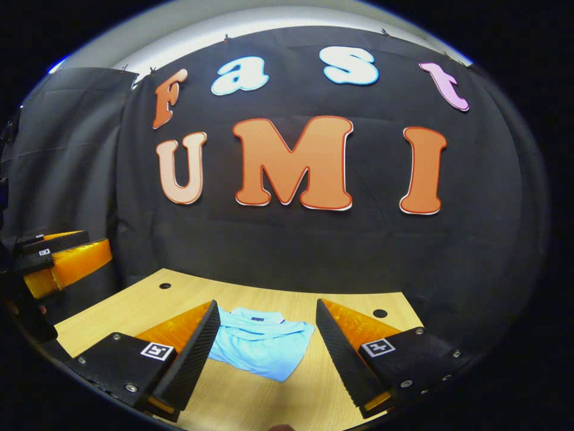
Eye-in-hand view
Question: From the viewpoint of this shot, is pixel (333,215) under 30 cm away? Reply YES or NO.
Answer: NO

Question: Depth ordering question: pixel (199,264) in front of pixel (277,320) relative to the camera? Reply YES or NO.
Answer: NO

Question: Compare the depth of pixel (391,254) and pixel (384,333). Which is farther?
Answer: Farther: pixel (391,254)

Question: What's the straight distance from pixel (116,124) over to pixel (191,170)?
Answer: About 58.3 cm apart.

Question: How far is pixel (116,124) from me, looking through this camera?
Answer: Roughly 54.9 cm.

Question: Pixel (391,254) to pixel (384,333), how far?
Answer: It's about 55.0 cm.

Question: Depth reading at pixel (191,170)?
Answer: Close to 61.8 cm.

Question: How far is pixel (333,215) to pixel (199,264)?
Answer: It comes to 57.0 cm.

